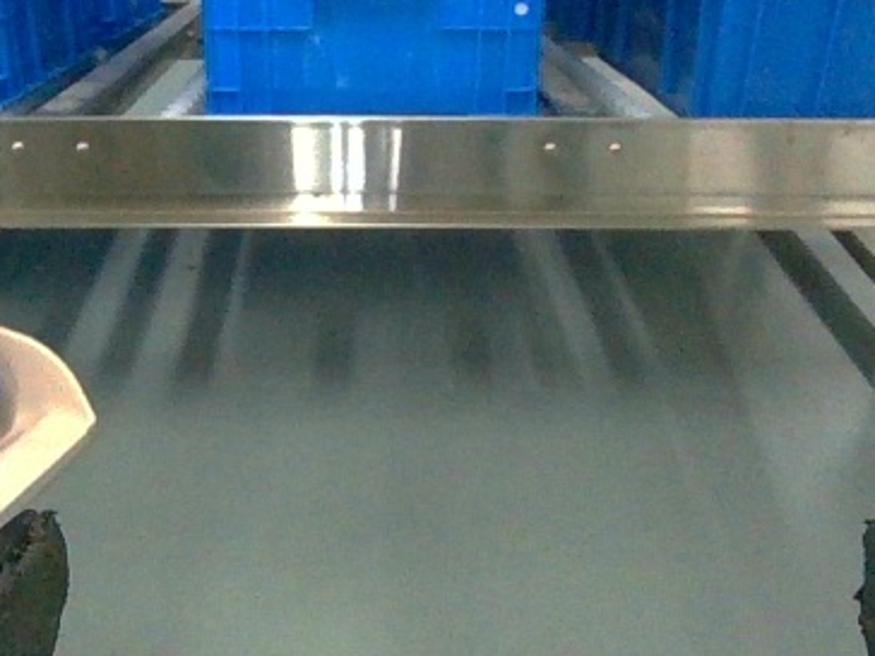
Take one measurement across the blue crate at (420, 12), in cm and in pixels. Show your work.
Physical size: about 29.2 cm
Edge pixels: (205, 12), (542, 12)
Apparent size = 542 - 205 = 337 px
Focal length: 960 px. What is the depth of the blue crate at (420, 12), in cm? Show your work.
Depth = focal length * physical size / apparent size = 960 * 29.2 / 337 = 83.2 cm
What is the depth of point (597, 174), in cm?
84.5
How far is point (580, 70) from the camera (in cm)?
111.0
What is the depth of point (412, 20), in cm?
83.8
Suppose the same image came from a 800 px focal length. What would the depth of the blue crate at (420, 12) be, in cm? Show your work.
Depth = focal length * physical size / apparent size = 800 * 29.2 / 337 = 69.3 cm
